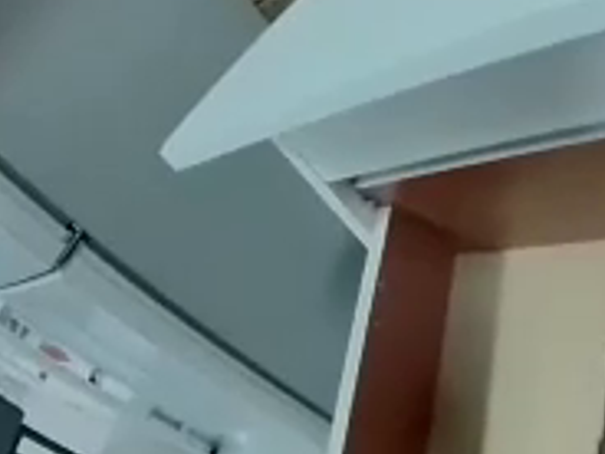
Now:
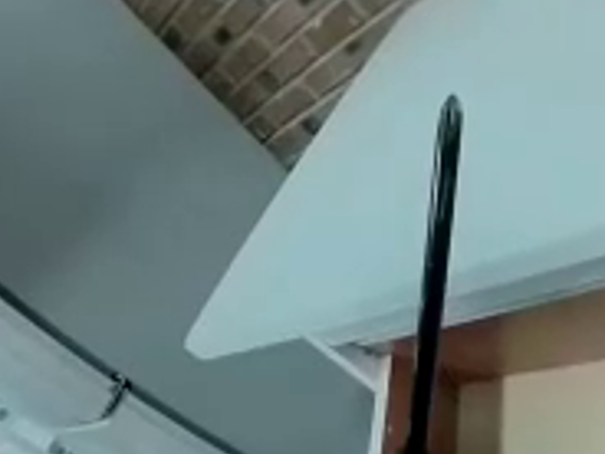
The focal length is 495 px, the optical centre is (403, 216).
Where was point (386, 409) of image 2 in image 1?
[379, 266]
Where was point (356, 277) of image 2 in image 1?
[397, 51]
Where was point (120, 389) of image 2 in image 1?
[75, 241]
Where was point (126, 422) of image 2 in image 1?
[79, 278]
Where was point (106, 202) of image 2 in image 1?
[82, 38]
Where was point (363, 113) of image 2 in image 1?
out of view
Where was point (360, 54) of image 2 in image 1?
out of view
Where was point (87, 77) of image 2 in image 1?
out of view
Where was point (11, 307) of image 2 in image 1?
out of view
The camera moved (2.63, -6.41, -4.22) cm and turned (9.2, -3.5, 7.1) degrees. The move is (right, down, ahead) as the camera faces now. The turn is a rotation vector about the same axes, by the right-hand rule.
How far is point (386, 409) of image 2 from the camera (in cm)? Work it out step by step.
In image 1: (379, 266)
Lens distortion: too large to triangulate
Estimated depth ≈ 38.6 cm
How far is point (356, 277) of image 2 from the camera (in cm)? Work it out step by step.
In image 1: (397, 51)
Lens distortion: small
Without the rotation = (397, 51) rotated by (-9.2, 3.5, -7.1) degrees = (412, 135)
Shift in y = 135 − 277 = -142 px
Pixels from centre = 135 − 216 = -81 px
Depth = (focal length × move down − pixels from centre × move ahead) / shift = (495 × (-6.41) − (-81) × (-4.22)) / (-142) = (-3172.95 − 341.82) / (-142) = -3514.77 / (-142) = 24.8 cm
